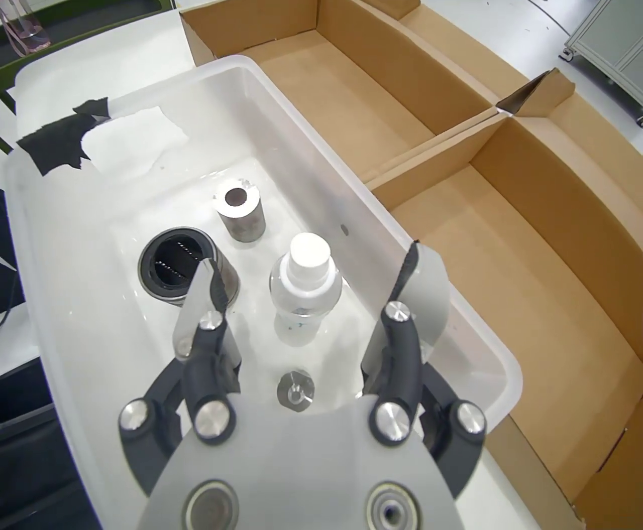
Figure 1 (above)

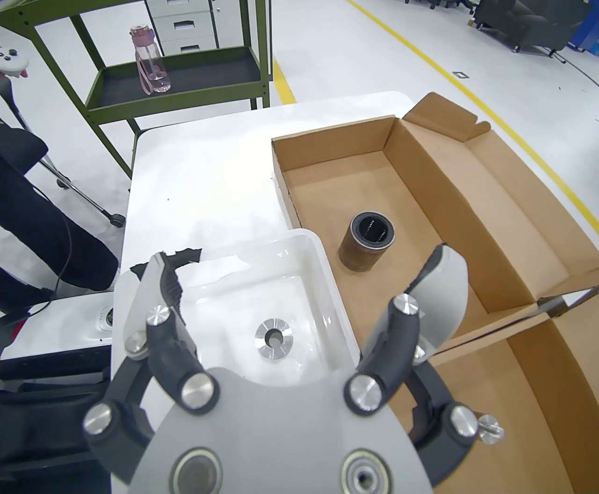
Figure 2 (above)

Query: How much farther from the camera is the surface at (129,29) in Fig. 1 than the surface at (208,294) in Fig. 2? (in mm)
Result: 63 mm
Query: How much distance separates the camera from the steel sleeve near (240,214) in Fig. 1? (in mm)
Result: ~191 mm
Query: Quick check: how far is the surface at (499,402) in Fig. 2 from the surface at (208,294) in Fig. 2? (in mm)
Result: ~358 mm
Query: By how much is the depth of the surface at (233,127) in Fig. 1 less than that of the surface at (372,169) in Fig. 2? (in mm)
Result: 144 mm
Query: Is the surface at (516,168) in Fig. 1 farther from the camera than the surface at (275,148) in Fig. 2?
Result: no
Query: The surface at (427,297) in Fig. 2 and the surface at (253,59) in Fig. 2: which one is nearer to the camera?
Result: the surface at (427,297) in Fig. 2
